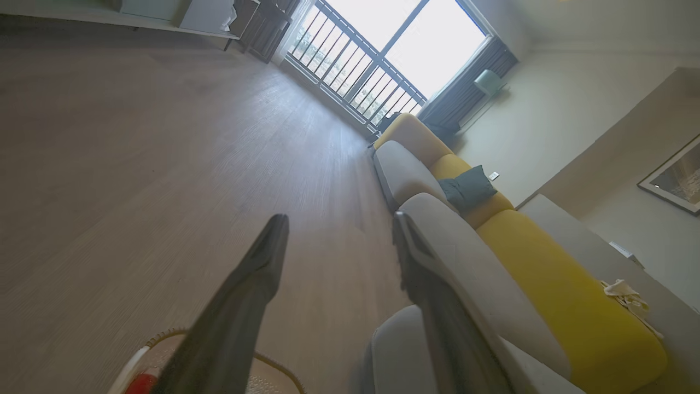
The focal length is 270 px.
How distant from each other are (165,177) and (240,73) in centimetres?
154.1

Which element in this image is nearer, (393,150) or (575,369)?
(575,369)

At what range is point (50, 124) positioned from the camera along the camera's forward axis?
67.9 centimetres

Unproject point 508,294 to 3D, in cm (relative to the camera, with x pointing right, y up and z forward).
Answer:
(69.0, -45.3, 113.3)

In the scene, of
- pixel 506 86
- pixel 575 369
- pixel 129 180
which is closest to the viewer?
pixel 129 180

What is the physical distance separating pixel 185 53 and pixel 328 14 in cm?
210.5

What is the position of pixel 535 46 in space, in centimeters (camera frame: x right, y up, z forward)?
(228.0, 173.8, 317.2)

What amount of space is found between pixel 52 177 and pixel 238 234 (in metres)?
0.463

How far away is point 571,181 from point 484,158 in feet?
2.678

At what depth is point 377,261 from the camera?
1328 millimetres

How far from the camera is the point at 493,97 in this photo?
3284mm

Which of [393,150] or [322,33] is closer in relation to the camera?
[393,150]

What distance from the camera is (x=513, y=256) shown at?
1.566 meters

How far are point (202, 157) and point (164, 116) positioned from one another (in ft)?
0.774

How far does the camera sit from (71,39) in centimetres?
98.7

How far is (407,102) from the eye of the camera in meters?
3.620

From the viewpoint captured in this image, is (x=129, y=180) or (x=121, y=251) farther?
(x=129, y=180)

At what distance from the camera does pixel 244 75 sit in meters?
2.087

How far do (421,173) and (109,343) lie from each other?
6.550ft

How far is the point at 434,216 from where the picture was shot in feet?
4.967

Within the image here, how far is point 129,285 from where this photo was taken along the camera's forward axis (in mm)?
548

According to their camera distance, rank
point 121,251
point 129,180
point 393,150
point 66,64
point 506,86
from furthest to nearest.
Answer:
point 506,86
point 393,150
point 66,64
point 129,180
point 121,251

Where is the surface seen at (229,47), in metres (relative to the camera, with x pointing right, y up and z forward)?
(-1.059, 1.264, 2.366)
